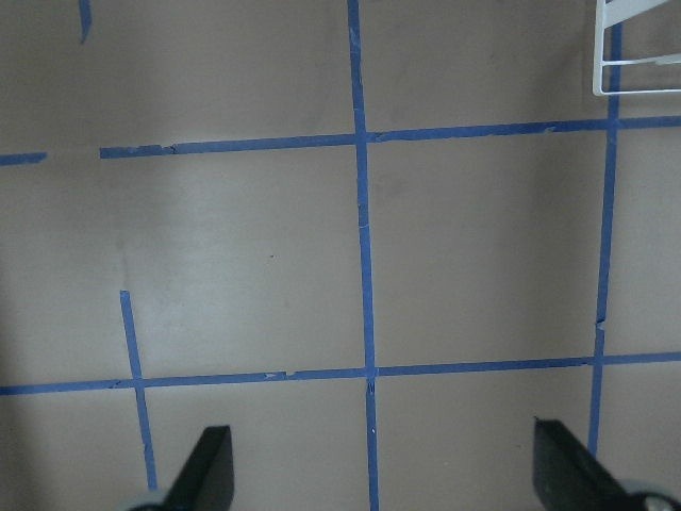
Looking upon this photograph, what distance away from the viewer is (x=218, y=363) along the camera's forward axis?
1.699 ft

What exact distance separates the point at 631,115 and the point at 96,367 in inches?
23.30

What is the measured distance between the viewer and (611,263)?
49.3 cm

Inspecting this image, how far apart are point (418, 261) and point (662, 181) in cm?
24.7

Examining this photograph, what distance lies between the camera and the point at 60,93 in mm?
460

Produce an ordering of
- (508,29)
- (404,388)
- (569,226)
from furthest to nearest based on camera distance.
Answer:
1. (404,388)
2. (569,226)
3. (508,29)

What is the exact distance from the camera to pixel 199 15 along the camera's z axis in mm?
445

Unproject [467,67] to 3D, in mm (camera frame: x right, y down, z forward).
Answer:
(112, -171, 454)

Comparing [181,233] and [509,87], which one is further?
[181,233]

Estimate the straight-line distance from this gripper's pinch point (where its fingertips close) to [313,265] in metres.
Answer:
0.341

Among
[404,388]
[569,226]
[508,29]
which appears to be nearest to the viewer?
[508,29]

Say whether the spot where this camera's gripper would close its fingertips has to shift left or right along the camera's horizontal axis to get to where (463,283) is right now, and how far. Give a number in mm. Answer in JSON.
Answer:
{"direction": "right", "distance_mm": 108}

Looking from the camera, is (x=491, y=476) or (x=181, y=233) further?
(x=491, y=476)

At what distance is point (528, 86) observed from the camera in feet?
1.500

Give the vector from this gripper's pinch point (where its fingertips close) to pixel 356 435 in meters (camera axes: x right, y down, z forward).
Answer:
(0.001, 0.140, 0.376)

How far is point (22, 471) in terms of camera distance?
0.547 meters

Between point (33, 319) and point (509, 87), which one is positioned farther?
point (33, 319)

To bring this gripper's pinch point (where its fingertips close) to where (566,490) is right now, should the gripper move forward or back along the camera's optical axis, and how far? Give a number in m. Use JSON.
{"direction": "back", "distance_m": 0.036}

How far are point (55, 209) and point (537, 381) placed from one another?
1.714ft

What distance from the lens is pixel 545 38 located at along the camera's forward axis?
1.470ft

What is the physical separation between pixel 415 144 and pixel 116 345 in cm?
36.9

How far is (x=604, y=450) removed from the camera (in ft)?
1.769

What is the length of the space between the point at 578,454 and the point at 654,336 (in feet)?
1.542

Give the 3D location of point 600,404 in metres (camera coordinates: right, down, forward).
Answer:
(0.273, 0.163, 0.527)

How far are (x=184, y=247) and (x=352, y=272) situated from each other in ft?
0.557

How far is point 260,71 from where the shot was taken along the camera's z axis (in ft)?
1.494

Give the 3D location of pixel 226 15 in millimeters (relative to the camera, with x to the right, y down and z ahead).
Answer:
(-109, -215, 445)
